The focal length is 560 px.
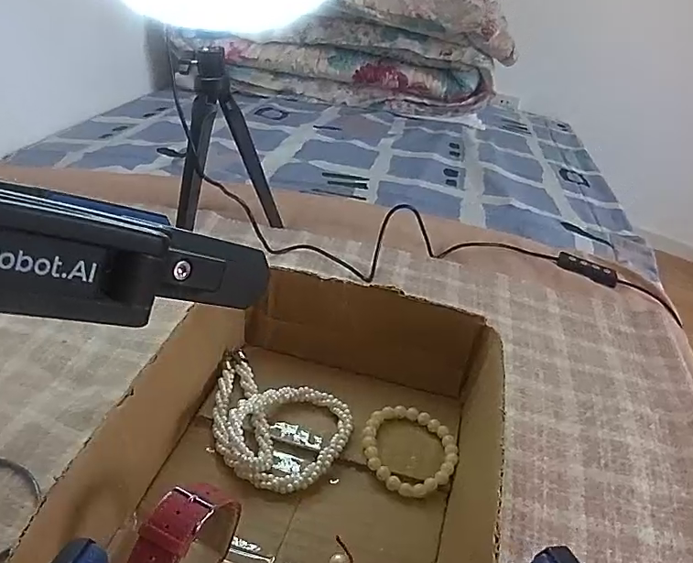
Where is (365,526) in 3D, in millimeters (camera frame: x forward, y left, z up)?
(266, -11, -123)

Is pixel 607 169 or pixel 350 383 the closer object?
pixel 350 383

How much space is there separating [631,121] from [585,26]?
31.1 cm

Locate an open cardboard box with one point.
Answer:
(478, 390)

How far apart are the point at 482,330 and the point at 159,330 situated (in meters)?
0.227

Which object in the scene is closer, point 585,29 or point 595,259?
point 595,259

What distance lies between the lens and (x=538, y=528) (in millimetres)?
280

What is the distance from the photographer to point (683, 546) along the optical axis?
26.8cm

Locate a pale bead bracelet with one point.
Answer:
[410,451]

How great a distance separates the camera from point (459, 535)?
244 millimetres

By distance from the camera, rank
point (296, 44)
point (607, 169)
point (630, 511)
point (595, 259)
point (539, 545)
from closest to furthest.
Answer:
point (539, 545) < point (630, 511) < point (595, 259) < point (296, 44) < point (607, 169)

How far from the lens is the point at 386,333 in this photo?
0.357 metres

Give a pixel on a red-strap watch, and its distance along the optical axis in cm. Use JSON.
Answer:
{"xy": [175, 555], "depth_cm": 18.1}

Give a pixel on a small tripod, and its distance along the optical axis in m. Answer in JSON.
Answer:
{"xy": [200, 131], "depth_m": 0.472}

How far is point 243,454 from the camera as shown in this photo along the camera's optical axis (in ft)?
0.915

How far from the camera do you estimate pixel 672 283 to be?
1442mm

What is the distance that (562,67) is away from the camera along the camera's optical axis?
1.476m

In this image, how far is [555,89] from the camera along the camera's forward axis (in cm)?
151.1

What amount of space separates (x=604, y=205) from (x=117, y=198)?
0.747 meters

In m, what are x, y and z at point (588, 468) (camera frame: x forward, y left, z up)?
(0.322, -0.156, -0.113)

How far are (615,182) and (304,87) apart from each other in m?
0.998
